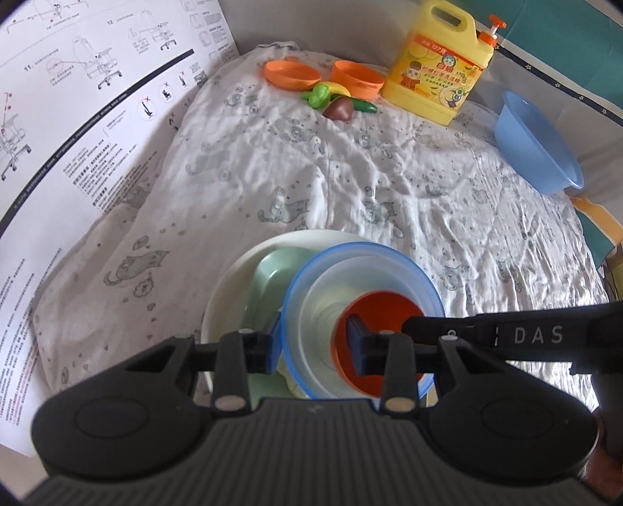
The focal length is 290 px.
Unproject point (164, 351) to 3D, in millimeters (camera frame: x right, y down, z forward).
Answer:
(-50, 34, 83)

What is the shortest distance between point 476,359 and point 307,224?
0.661ft

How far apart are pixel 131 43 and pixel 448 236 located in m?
0.478

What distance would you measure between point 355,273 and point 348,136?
0.253 m

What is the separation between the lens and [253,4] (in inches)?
17.99

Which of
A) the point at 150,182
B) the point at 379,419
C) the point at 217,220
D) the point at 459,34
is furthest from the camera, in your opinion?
the point at 459,34

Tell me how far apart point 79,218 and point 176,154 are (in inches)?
4.94

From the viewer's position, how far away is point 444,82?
40.8 centimetres

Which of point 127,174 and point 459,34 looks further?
point 459,34

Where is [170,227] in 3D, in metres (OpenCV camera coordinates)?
(-0.128, -0.019, 0.235)

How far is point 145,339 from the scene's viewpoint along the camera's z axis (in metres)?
0.177

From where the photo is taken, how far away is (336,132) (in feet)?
1.165

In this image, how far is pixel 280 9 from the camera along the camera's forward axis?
463 mm

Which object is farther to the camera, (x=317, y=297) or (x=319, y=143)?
(x=319, y=143)

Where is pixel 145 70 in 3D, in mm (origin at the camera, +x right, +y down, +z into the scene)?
(-225, -239, 281)

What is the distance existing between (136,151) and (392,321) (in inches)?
12.62

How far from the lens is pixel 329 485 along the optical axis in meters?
0.038

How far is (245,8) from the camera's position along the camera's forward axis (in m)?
0.464

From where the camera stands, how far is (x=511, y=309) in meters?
0.279

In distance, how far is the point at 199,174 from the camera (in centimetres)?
27.3

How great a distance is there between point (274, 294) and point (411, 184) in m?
0.228

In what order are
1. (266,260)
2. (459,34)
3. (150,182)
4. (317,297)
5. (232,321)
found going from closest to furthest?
(317,297) → (232,321) → (266,260) → (150,182) → (459,34)
